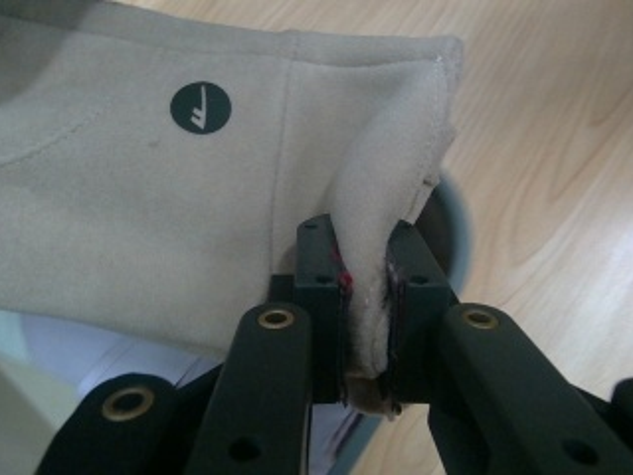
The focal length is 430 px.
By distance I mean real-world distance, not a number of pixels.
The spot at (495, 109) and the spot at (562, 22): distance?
Roughly 2.8 in
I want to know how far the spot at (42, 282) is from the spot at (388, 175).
Roughly 3.7 in
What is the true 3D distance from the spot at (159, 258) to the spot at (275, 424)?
Roughly 3.0 in
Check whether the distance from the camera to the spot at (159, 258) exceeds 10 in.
Nope
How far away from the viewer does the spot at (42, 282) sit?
Roughly 4.3 in
